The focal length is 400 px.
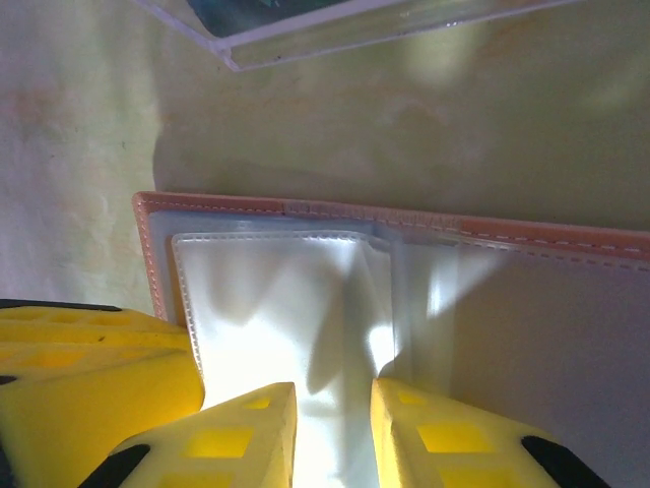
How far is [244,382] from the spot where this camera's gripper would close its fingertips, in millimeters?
31

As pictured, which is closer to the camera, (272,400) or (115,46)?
(272,400)

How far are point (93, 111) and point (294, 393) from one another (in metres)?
0.116

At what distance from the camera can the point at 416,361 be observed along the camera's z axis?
8.6 cm

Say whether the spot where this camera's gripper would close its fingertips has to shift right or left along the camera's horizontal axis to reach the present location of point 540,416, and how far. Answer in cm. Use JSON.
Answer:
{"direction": "right", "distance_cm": 4.1}

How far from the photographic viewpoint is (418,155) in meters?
0.078

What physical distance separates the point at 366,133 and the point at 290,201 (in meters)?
0.026

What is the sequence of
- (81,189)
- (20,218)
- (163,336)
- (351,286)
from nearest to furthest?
1. (351,286)
2. (163,336)
3. (81,189)
4. (20,218)

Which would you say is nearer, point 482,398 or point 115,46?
point 482,398

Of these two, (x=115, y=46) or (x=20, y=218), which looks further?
(x=20, y=218)

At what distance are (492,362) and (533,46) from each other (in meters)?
0.059

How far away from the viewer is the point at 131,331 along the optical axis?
0.107m

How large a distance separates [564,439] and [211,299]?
88 millimetres

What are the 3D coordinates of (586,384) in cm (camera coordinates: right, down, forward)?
(4.8, 2.6, 7.2)

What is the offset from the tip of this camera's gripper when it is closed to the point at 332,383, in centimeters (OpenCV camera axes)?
(-0.1, -0.2, 0.4)

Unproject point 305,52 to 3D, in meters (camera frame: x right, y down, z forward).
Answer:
(-0.005, -0.041, 0.084)

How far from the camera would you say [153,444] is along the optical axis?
2.52 inches

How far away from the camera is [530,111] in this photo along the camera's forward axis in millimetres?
66

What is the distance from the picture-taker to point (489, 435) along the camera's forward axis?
65 mm

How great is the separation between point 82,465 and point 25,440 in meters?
0.012

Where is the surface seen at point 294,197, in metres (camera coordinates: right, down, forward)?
(-0.008, -0.011, 0.097)

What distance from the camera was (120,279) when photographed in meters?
0.155

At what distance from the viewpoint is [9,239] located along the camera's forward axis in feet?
0.677

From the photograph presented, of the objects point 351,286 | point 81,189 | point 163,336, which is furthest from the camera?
point 81,189

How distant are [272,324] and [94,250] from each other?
0.334 ft

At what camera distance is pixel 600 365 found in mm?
70

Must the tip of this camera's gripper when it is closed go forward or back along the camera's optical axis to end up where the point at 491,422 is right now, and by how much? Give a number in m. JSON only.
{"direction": "back", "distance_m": 0.024}
